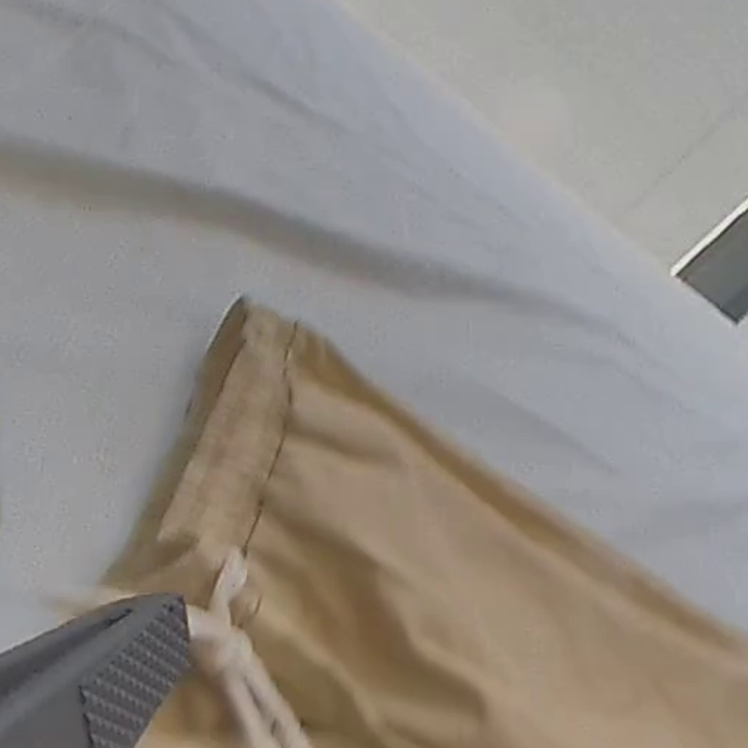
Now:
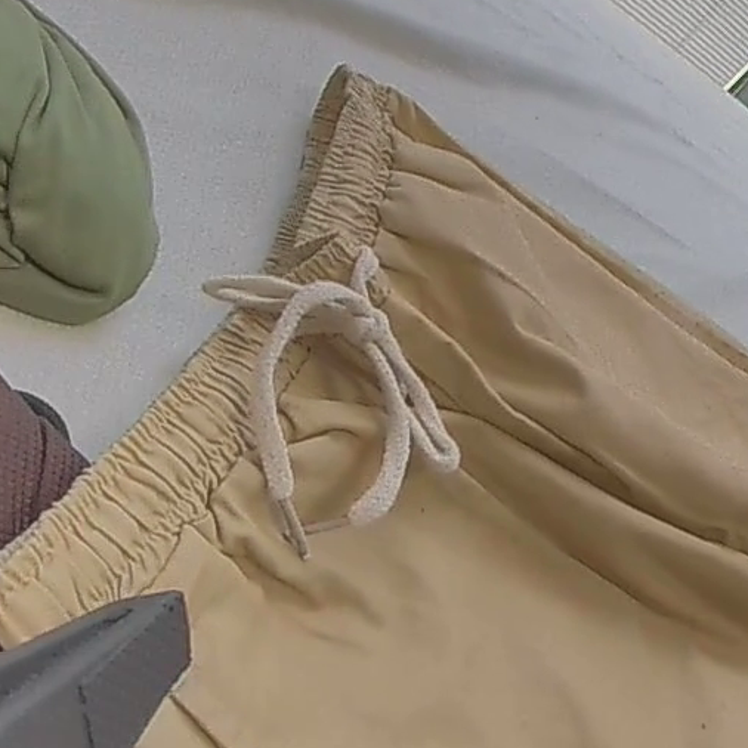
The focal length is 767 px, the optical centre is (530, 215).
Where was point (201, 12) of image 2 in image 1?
[98, 218]
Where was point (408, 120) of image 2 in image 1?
[315, 360]
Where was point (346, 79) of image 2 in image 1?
[246, 315]
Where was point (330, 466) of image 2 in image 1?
out of view
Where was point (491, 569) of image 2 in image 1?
out of view
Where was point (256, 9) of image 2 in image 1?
[162, 214]
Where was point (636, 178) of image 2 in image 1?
[572, 394]
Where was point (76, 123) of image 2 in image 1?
out of view
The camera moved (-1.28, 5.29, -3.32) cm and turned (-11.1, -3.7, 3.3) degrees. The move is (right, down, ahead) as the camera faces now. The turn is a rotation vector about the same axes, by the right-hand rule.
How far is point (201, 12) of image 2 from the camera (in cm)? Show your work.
Same point in image 1: (98, 218)
Lens distortion: too large to triangulate
Depth by eye ≈ 37.5 cm
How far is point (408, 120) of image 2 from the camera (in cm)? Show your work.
Same point in image 1: (315, 360)
Lens distortion: small
Without the rotation = (315, 360) rotated by (11.1, 3.7, -3.3) degrees = (375, 219)
Disparity in y = 219 − 120 = 99 px
Pixels from centre = 219 − 215 = 4 px
Depth = (focal length × move down − pixels from centre × move ahead) / disparity = (767 × 5.29 − 4 × (-3.32)) / 99 = (4057.43 − (-13.28)) / 99 = 4070.71 / 99 = 41.1 cm
